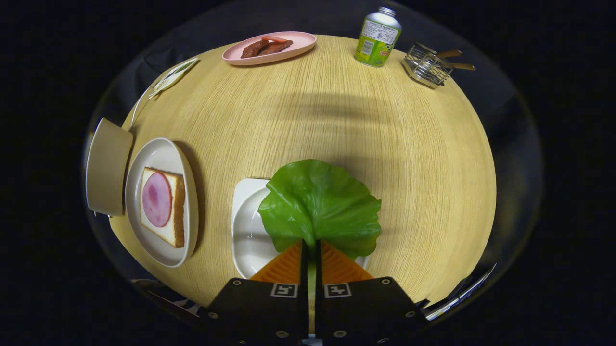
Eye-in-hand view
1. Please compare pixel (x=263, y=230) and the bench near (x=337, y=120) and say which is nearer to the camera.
Pixel (x=263, y=230) is nearer the lens.
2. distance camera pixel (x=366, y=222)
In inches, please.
It's 5.3 inches away.
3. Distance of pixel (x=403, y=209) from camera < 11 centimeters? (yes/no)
No
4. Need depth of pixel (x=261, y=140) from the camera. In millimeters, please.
172 millimeters or so.
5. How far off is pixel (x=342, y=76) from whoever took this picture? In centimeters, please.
Looks like 20.0 centimeters.
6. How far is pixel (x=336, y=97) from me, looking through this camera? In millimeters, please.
I'd estimate 186 millimeters.
